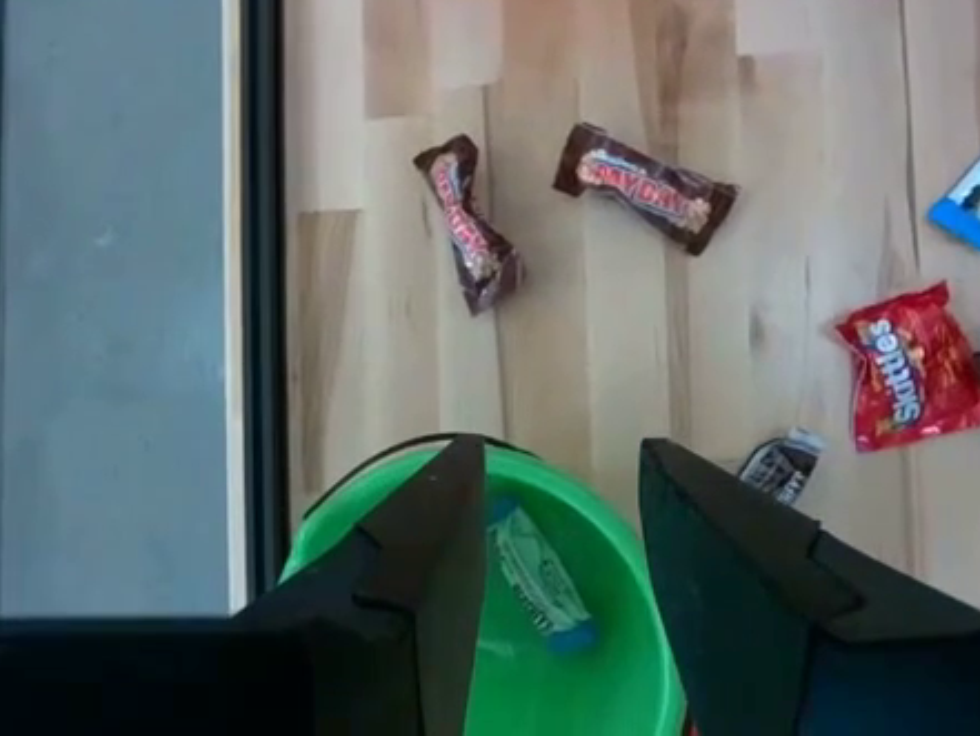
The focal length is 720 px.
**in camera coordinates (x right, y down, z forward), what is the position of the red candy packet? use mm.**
(215, 24, 364)

